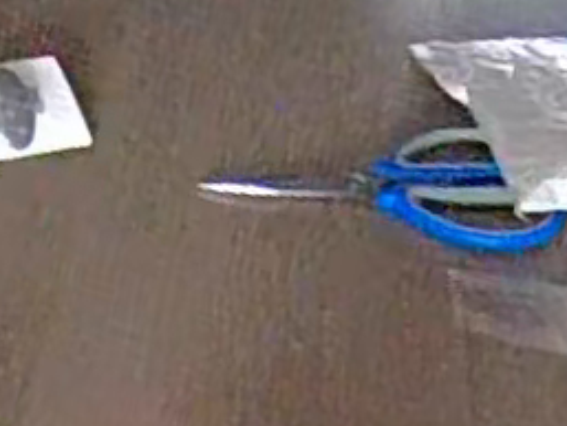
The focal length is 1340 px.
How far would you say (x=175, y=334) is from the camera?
652 millimetres

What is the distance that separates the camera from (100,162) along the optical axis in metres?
0.739

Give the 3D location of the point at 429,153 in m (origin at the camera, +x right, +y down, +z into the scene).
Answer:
(0.081, -0.033, 0.752)

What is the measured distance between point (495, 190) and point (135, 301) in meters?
0.204

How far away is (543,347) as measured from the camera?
0.649 m

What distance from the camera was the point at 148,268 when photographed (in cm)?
67.8

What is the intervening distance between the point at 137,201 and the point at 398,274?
5.63 inches

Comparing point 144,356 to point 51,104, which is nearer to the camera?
point 144,356

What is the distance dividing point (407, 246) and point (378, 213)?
27 millimetres

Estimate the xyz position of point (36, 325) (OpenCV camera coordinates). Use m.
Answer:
(-0.121, 0.055, 0.646)

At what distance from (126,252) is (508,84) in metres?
0.244

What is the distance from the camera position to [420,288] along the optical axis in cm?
67.7

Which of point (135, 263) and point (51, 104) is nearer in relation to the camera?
point (135, 263)

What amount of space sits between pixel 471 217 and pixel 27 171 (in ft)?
0.784

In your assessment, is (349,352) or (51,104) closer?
(349,352)

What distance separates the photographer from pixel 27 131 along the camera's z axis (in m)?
0.744

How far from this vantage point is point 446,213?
0.717 metres

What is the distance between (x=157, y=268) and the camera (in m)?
0.679

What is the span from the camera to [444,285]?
67.7 cm

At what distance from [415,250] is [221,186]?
0.110 m

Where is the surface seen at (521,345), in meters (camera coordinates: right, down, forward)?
(0.114, 0.064, 0.650)
